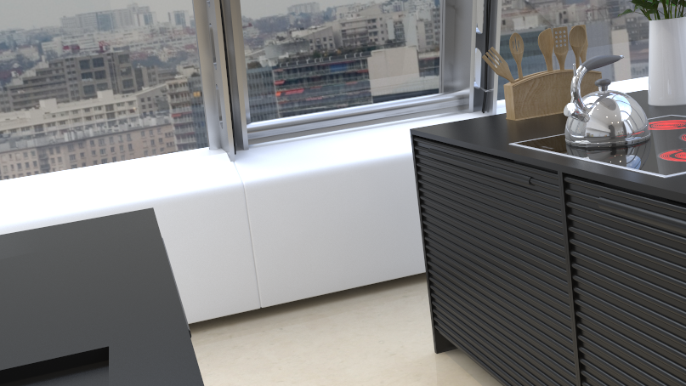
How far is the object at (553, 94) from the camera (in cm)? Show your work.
Edges: (503, 92), (602, 77)
Real size ≈ 35.5 cm
Size in the image = √((602 - 503)² + (92 - 77)²) = 100 px
Focal length ≈ 750 px
Distance = focal length · real size / size in the image = 750 · 35.5 / 100 = 266.2 cm
